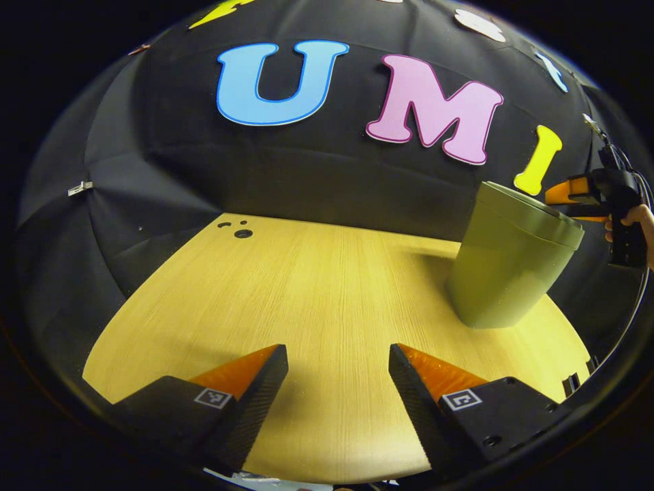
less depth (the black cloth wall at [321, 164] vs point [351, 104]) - point [351, 104]
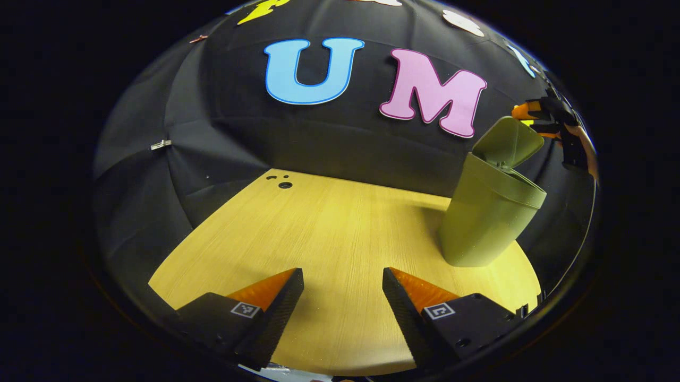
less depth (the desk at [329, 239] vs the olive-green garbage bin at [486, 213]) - the olive-green garbage bin
